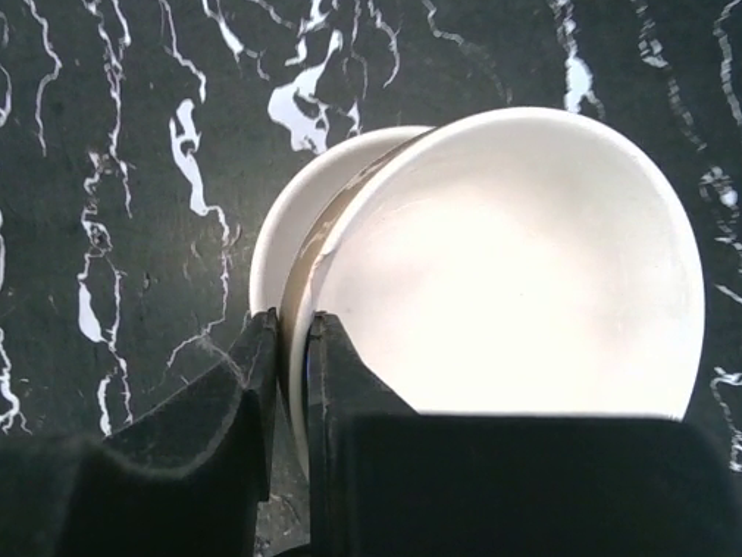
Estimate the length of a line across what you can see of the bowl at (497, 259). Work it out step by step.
True span ~ 10.0 cm
Opposite edges: (279, 307), (695, 248)
Span in pixels = sqrt((695 - 279)**2 + (307 - 248)**2) = 420 px
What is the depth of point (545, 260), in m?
0.175
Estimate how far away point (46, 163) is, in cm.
28.6
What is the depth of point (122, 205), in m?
0.285
